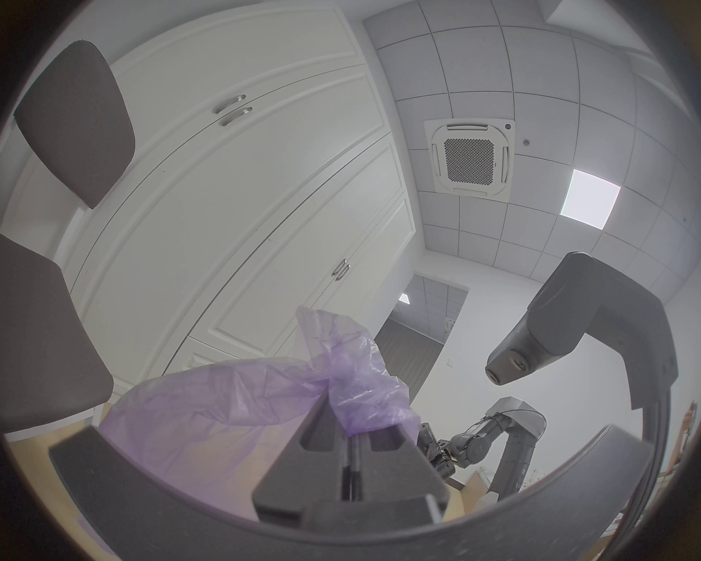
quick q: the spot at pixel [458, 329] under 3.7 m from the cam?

Yes

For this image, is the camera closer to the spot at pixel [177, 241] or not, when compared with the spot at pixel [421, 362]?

Yes

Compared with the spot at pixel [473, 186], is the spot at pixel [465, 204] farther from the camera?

Yes

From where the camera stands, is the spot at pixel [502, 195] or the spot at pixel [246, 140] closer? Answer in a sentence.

For the spot at pixel [502, 195] versus the spot at pixel [246, 140], closer to the camera is the spot at pixel [246, 140].

